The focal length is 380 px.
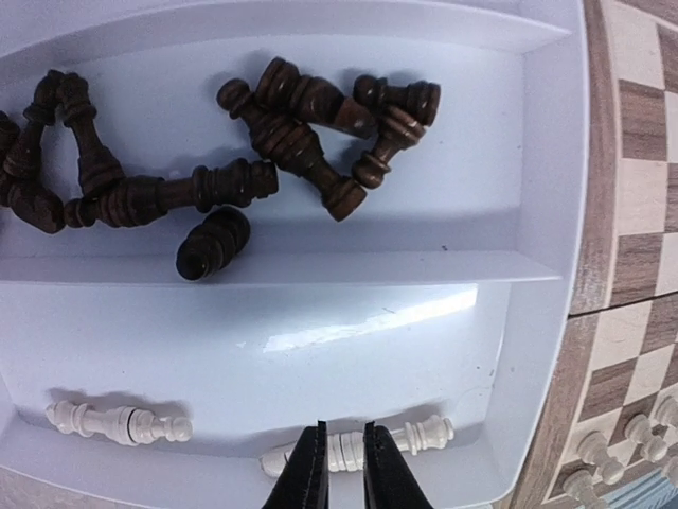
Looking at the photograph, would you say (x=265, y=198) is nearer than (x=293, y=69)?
No

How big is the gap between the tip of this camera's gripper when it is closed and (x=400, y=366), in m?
0.058

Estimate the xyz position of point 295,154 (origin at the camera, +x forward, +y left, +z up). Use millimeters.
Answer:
(112, 14, 31)

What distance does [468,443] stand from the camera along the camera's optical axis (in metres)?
0.164

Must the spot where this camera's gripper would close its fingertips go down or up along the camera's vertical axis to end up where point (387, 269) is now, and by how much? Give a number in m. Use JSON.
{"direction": "up", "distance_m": 0.046}

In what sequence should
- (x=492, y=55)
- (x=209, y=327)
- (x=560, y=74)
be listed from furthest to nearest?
(x=209, y=327) → (x=492, y=55) → (x=560, y=74)

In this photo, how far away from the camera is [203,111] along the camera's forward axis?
0.387ft

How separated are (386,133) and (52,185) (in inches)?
5.12

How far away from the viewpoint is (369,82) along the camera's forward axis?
0.361ft

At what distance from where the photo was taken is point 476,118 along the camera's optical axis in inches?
4.84

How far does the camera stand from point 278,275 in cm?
11.8

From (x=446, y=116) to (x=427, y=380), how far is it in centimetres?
10.5

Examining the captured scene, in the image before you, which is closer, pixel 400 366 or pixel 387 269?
pixel 387 269

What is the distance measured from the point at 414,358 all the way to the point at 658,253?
0.380 ft

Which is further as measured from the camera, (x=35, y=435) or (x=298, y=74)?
(x=35, y=435)

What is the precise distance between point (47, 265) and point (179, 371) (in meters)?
0.072

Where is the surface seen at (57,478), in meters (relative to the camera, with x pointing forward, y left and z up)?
(0.132, 0.149, -0.117)

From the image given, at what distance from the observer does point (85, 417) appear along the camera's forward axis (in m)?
0.141

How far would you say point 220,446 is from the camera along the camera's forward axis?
6.08 inches

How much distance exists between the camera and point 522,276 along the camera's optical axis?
11.2 centimetres

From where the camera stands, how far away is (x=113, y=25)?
0.084 m

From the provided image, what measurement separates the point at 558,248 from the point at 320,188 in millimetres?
81

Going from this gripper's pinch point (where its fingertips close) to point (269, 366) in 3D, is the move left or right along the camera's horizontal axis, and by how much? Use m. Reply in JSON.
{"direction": "left", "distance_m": 0.029}

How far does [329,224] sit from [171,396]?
0.337 feet

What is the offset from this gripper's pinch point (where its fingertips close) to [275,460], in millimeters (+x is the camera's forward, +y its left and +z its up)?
(56, 30, -42)

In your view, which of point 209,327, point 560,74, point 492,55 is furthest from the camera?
point 209,327

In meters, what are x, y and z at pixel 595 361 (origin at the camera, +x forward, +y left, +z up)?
(0.128, -0.108, -0.045)
